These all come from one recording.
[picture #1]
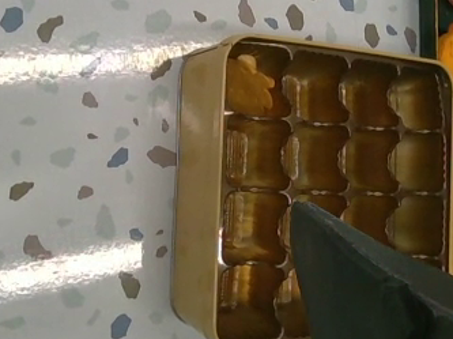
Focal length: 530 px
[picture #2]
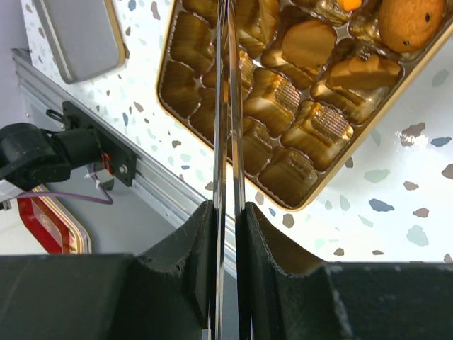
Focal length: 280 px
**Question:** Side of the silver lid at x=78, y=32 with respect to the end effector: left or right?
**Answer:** left

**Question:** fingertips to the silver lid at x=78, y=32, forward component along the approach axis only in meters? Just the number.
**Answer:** 0.340

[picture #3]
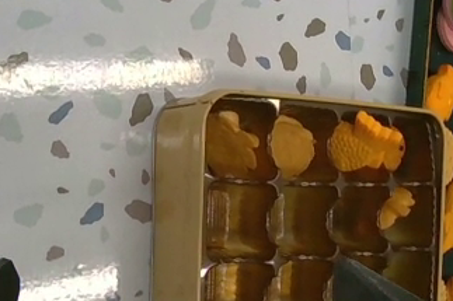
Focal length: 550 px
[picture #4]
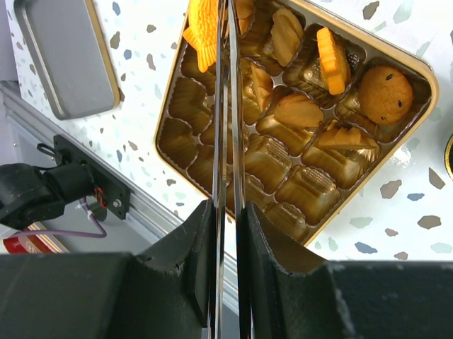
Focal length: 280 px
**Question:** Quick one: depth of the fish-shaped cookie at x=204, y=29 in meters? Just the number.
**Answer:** 0.202

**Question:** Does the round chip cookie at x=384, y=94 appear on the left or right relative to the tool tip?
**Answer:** right

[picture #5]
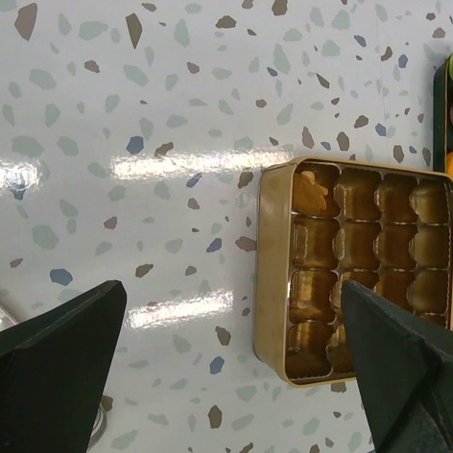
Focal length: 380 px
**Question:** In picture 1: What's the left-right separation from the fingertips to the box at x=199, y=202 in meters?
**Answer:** 0.029 right

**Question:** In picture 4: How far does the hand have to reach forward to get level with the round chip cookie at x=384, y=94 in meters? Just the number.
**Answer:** 0.076

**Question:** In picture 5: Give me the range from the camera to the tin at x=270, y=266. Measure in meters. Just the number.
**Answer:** 0.305

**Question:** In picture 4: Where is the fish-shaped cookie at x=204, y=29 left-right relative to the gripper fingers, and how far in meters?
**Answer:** 0.019 left

